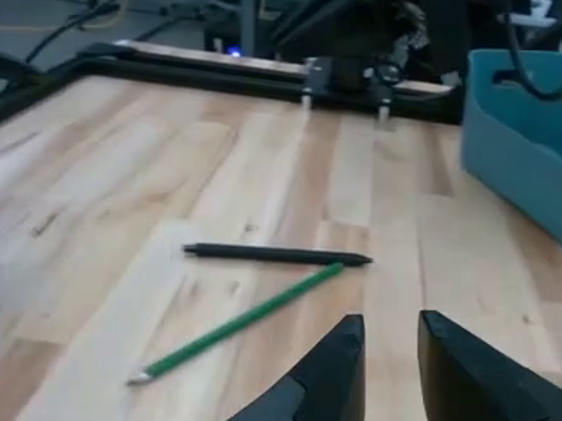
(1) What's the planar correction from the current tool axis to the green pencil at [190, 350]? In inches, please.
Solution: In the gripper frame, pointing the fingers straight at the green pencil at [190, 350] calls for a shift of 4.1 inches left and 4.0 inches down.
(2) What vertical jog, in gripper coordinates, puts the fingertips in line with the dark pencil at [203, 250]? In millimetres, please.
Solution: In the gripper's frame, the vertical correction needed to align with the dark pencil at [203, 250] is 71 millimetres down.
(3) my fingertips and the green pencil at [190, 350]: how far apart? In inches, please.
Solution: The fingertips are 8.4 inches from the green pencil at [190, 350].
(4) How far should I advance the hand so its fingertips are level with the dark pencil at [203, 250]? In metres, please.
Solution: Approximately 0.250 metres.
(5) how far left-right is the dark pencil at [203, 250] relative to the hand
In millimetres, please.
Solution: 120 millimetres left.
